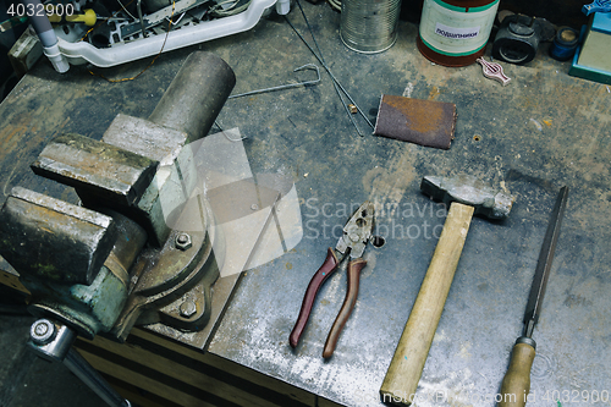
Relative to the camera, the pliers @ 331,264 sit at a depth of 870 millimeters.
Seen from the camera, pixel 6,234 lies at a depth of 699 millimeters.
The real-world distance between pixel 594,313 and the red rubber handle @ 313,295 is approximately 317 millimeters.
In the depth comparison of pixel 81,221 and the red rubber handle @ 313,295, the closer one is pixel 81,221.
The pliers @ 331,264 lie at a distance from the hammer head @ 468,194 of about 182 millimeters.
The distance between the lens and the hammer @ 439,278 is 853 millimeters.
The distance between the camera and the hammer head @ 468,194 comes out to 897 millimeters.
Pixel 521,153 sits 964 millimeters from the camera.
